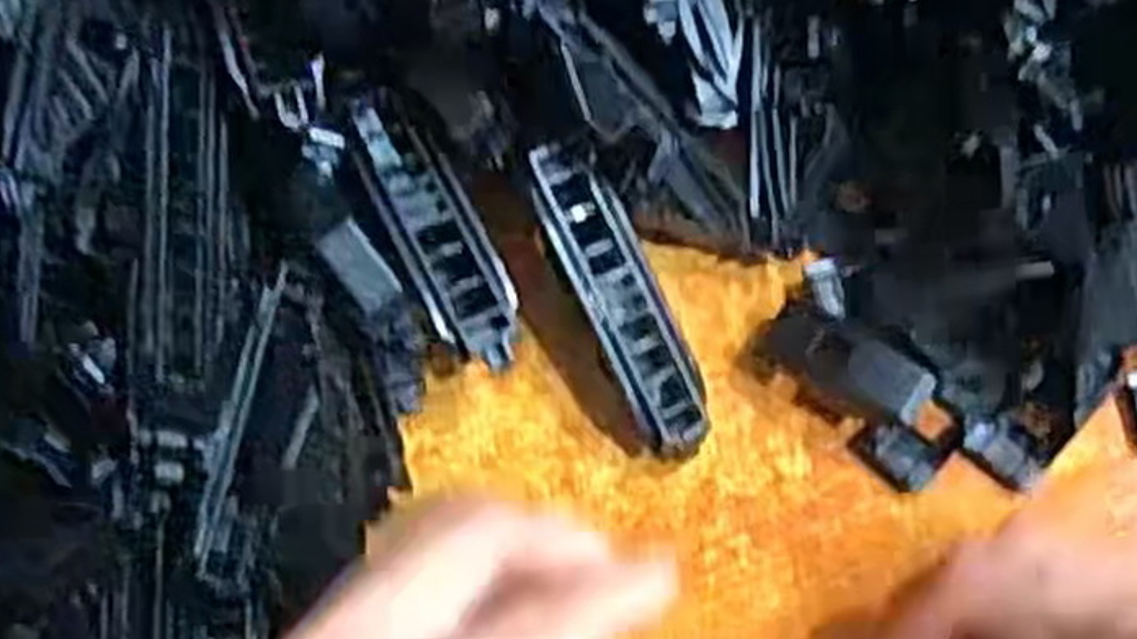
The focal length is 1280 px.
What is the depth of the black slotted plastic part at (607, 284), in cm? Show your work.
Opposite edges: (544, 145), (696, 450)
Actual span ≈ 8.0 cm
Span in pixels = √((696 − 544)² + (450 − 145)²) = 341 px
Depth = focal length × actual span / span in pixels = 1280 × 8.0 / 341 = 30.0 cm
